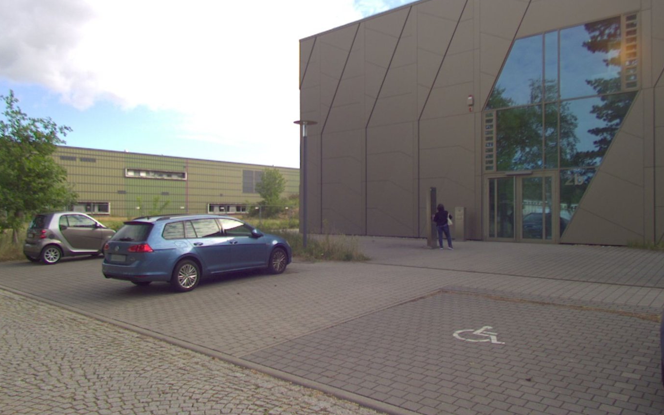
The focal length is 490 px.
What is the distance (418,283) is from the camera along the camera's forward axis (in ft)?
32.6

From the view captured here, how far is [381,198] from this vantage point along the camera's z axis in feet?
71.5

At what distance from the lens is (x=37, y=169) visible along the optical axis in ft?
57.5

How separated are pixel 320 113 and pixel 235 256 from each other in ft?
49.1

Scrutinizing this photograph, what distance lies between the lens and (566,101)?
1703cm

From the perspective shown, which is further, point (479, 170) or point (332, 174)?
point (332, 174)

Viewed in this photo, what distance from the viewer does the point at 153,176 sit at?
77194mm

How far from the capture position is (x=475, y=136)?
19.1 meters

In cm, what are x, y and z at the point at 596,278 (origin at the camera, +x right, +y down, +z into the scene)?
(544, 142, 1020)

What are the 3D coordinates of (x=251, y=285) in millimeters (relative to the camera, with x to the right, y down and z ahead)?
(-1672, 1573, 10060)

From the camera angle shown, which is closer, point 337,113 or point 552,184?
point 552,184

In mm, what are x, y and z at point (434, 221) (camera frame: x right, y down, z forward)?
(3442, 441, 16499)

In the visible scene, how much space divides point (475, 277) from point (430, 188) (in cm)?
616

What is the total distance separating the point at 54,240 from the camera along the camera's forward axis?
1442 centimetres

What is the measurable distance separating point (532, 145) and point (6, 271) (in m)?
38.2

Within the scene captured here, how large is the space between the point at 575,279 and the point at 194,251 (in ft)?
25.1

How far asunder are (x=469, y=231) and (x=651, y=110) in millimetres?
7031

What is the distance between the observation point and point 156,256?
29.3 ft

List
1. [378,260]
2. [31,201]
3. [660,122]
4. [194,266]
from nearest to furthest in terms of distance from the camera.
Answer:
[194,266], [378,260], [660,122], [31,201]

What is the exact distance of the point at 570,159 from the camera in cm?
4163

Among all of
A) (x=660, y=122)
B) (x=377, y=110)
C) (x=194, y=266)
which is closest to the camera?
(x=194, y=266)

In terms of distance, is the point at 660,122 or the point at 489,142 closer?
the point at 660,122

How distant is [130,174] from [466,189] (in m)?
65.7
